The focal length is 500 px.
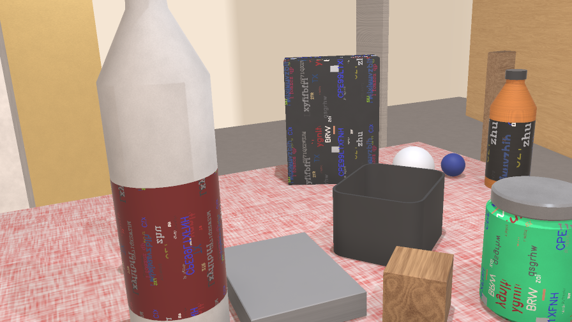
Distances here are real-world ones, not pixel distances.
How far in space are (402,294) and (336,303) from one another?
60 mm

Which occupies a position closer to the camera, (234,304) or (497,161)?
(234,304)

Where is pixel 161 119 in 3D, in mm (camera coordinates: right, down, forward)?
(-91, -31, 366)

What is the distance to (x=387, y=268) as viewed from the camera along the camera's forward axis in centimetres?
45.1

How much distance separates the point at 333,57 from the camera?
808 mm

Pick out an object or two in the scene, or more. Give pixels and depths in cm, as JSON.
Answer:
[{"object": "cube", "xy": [417, 286], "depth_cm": 43.7}, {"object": "box", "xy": [290, 283], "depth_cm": 48.6}, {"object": "bin", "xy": [386, 219], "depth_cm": 55.0}]

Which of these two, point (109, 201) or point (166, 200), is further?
point (109, 201)

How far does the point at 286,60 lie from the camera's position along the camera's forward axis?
797 millimetres

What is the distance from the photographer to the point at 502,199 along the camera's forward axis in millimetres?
439

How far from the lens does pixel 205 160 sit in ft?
1.300

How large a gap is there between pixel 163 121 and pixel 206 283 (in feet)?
0.464

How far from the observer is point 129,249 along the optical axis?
402mm

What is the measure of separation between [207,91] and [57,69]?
2.262 metres

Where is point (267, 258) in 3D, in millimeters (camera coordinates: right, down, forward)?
(-20, 104, 538)

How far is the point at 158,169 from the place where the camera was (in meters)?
0.375

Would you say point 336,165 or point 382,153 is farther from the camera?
point 382,153

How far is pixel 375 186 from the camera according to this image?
684 mm

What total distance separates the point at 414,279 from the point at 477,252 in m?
0.189
